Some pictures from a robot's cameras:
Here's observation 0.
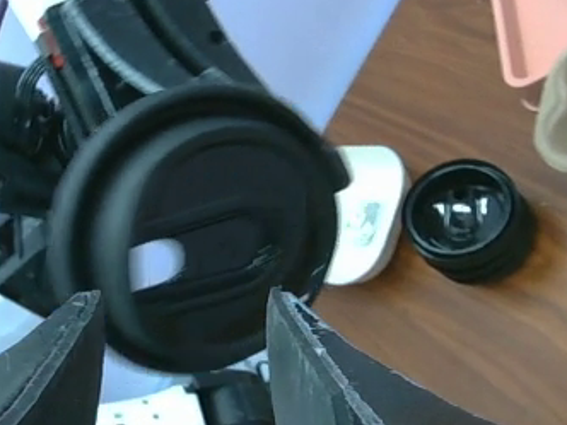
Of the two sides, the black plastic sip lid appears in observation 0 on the right.
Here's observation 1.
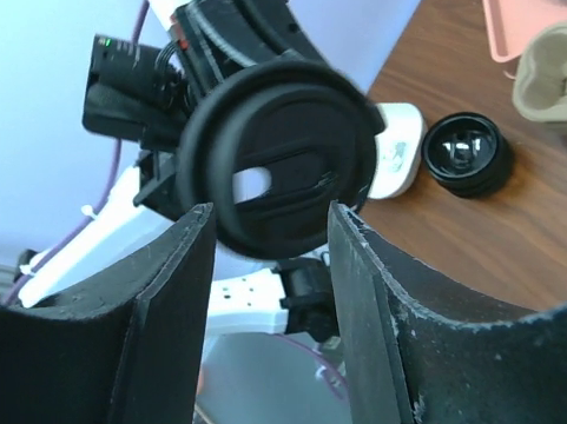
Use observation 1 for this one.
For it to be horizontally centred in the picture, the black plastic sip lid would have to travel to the left.
